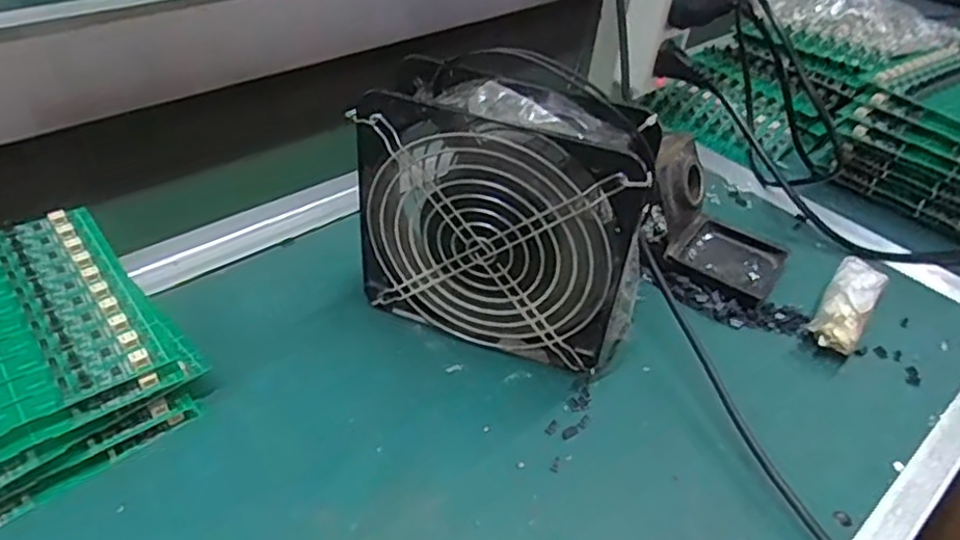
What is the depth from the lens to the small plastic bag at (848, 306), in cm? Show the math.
Edges: (866, 261), (824, 348)
True size across the line of sight ≈ 6.4 cm
Size in pixels = √((866 − 824)² + (348 − 261)²) = 97 px
Focal length ≈ 690 px
Depth = focal length × true size / size in pixels = 690 × 6.4 / 97 = 45.5 cm
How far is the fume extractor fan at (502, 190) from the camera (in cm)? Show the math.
Edges: (510, 48), (512, 355)
True size across the line of sight ≈ 17.3 cm
Size in pixels = √((512 − 510)² + (355 − 48)²) = 307 px
Depth = focal length × true size / size in pixels = 690 × 17.3 / 307 = 38.9 cm
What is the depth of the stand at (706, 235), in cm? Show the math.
Edges: (657, 156), (770, 294)
True size across the line of sight ≈ 12.3 cm
Size in pixels = √((770 − 657)² + (294 − 156)²) = 178 px
Depth = focal length × true size / size in pixels = 690 × 12.3 / 178 = 47.7 cm
